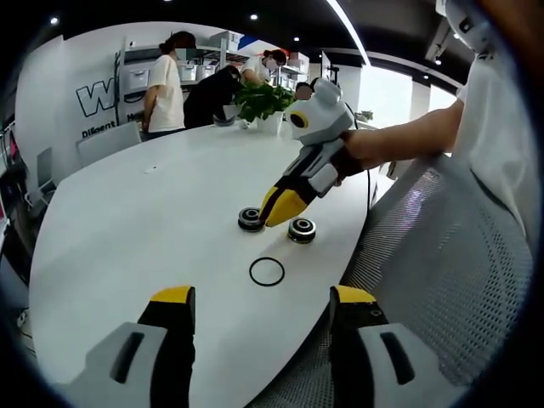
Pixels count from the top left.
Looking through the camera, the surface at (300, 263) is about 231mm away.
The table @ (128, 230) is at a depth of 251mm.
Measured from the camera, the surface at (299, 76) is 3632mm away.
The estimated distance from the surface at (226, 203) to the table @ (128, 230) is 200mm.
